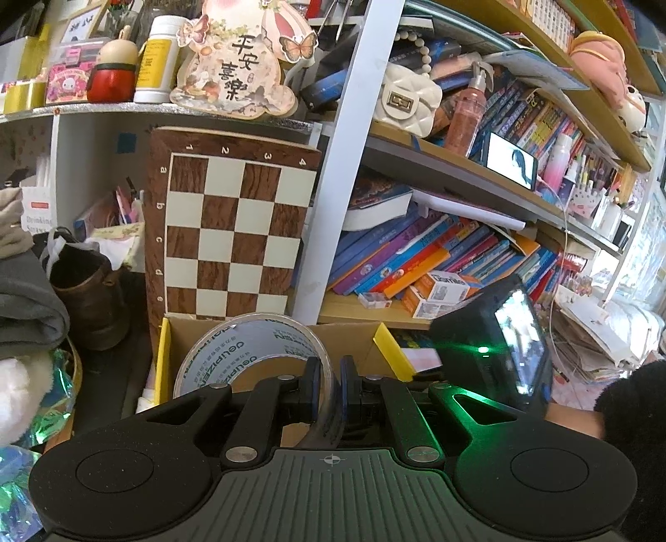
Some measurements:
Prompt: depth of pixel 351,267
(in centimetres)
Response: 52.8

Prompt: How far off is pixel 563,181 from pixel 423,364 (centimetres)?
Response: 48.4

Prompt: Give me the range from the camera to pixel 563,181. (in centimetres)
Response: 49.4

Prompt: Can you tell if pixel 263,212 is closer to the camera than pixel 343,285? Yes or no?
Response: yes

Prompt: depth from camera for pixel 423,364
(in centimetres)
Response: 50.5

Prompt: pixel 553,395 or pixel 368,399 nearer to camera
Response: pixel 368,399

